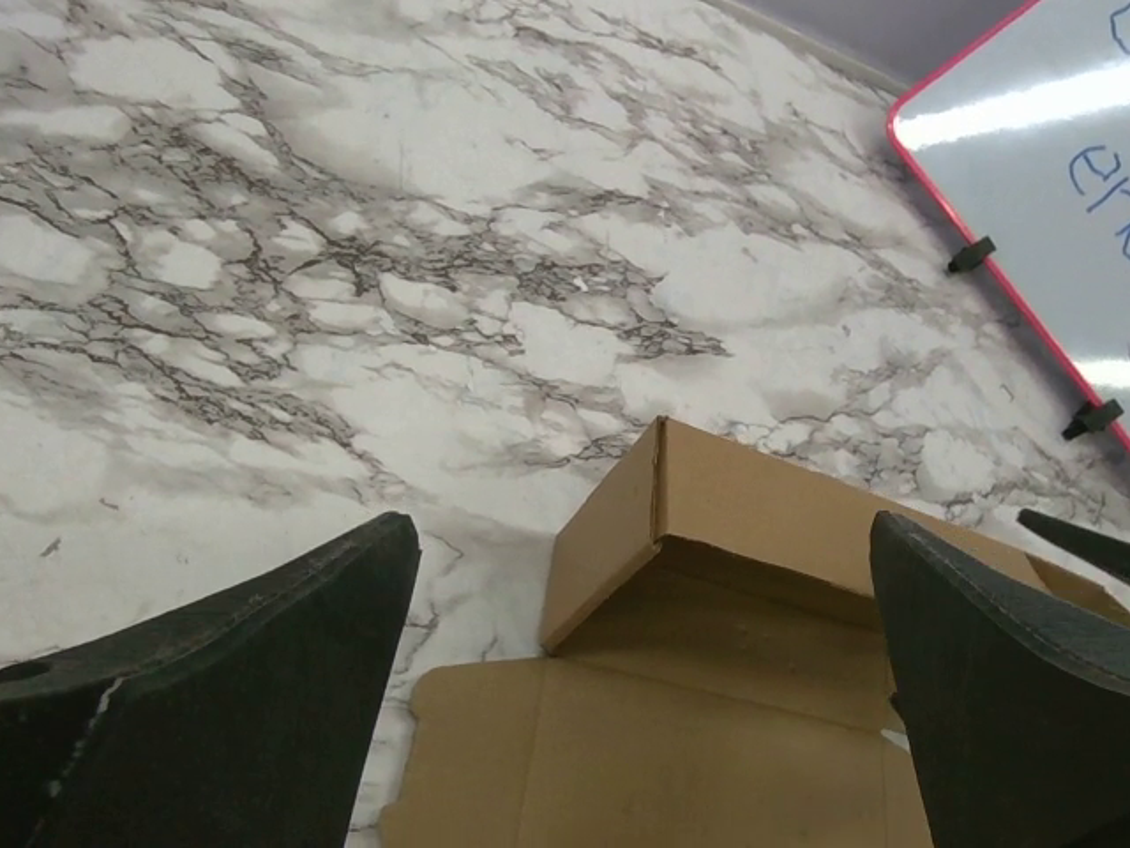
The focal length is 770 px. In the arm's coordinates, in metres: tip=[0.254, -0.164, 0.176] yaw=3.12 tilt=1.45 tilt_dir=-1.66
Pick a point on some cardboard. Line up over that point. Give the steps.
Cardboard: at (689, 734)
Where the gripper would land: (426, 698)
Gap right in the image ≈ 0.108 m
Gap up in the image ≈ -0.002 m
Image right, in the arm's axes = (cos(yaw), sin(yaw)) = (cos(3.12), sin(3.12)) = (-1.000, 0.022)
Image up, in the arm's axes = (-sin(yaw), cos(yaw)) = (-0.022, -1.000)
Move = gap right × image right + gap up × image up = 0.108 × (-1.000, 0.022) + (-0.002) × (-0.022, -1.000) = (-0.108, 0.004) m
New position = tip + move = (0.254, -0.164) + (-0.108, 0.004) = (0.146, -0.160) m
Distance to move = √((-0.108)² + 0.004²) = 0.108 m
Lined up before the move (within 0.02 m)? 0.108 ≥ 0.02, so no
